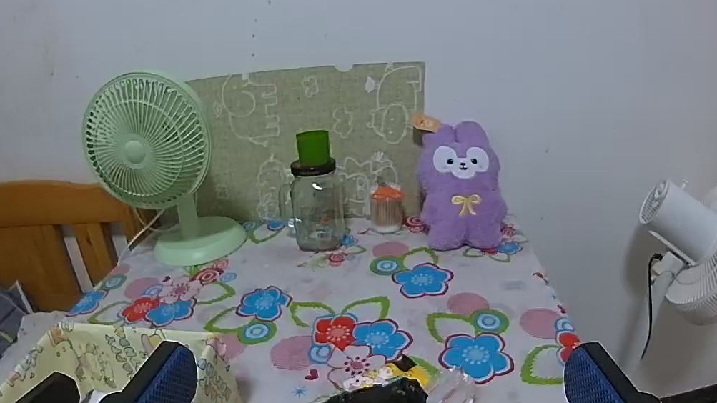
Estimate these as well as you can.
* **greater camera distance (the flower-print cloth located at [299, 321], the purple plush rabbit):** The purple plush rabbit
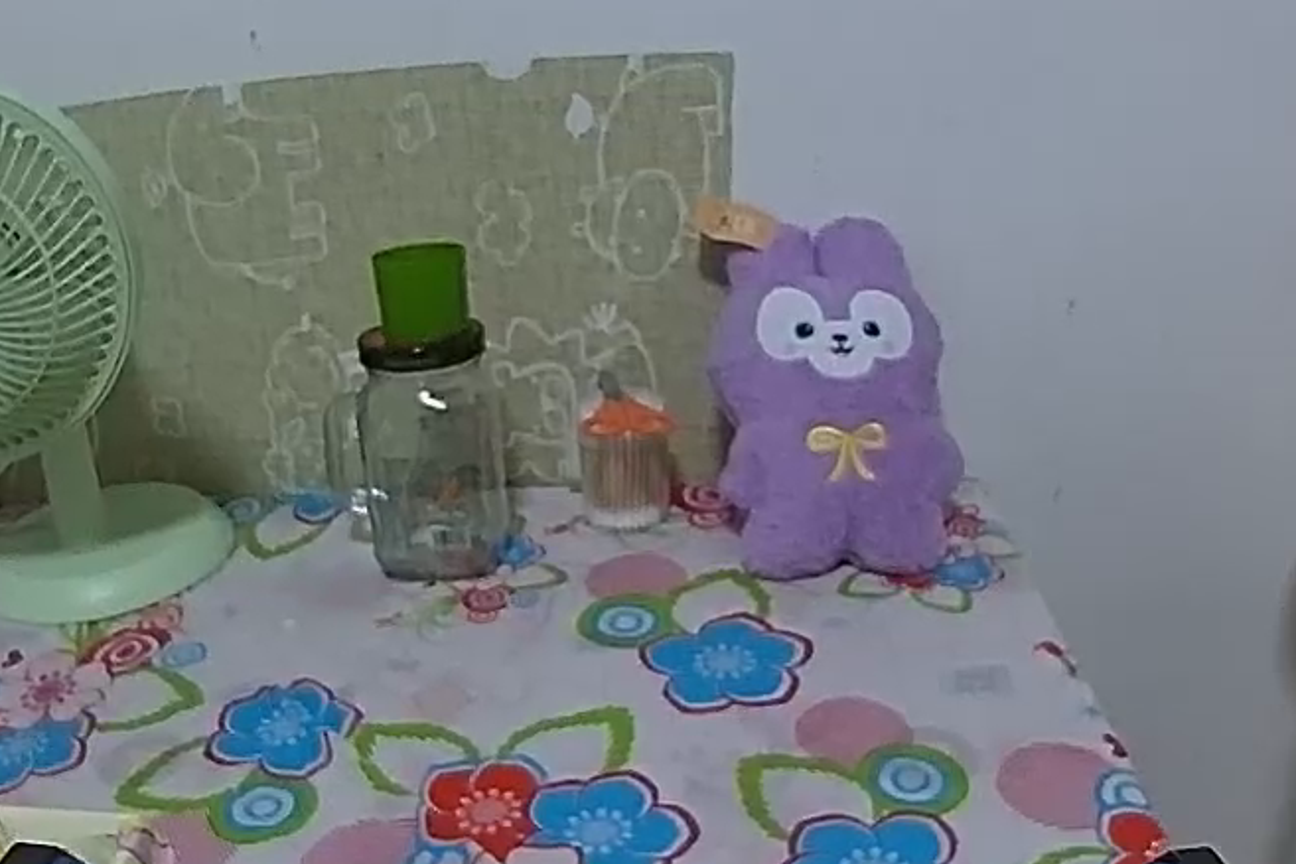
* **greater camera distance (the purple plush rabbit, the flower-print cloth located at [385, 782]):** The purple plush rabbit
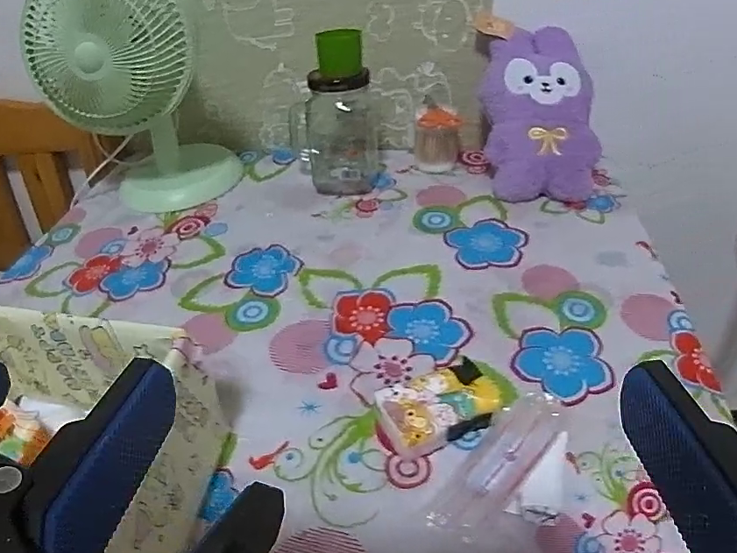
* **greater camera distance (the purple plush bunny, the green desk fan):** The purple plush bunny
